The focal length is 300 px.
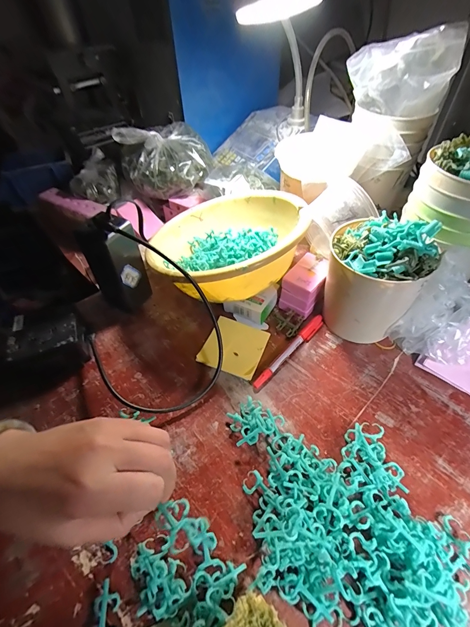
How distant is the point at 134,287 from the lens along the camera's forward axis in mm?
421

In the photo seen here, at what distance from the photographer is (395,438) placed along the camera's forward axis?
0.32 m

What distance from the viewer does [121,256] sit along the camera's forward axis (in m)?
0.38

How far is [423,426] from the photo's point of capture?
0.32 metres

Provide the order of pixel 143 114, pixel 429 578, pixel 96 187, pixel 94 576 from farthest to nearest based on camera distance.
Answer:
pixel 143 114 > pixel 96 187 > pixel 94 576 > pixel 429 578

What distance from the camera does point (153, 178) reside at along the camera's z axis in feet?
1.77

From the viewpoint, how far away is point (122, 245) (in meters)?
0.37

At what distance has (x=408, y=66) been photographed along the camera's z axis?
381 millimetres

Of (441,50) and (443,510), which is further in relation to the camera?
(441,50)

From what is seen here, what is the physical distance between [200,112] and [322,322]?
48.7 centimetres

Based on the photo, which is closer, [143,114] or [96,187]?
[96,187]

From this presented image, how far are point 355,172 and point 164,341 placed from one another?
0.37 m

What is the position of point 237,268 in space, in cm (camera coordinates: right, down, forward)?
(0.3, -4.9, 33.1)

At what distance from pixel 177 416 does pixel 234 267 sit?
0.585ft

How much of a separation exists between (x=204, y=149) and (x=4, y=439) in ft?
1.71

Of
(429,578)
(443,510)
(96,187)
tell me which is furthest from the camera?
(96,187)

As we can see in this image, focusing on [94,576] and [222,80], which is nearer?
[94,576]

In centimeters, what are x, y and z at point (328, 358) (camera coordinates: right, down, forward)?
(12.0, 5.7, 38.5)

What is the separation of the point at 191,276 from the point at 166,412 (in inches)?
6.07

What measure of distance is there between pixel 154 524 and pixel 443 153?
1.525ft

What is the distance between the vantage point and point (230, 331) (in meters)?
0.41

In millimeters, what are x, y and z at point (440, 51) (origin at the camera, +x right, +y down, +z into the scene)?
(243, -309, 355)

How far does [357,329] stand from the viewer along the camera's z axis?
0.38 m
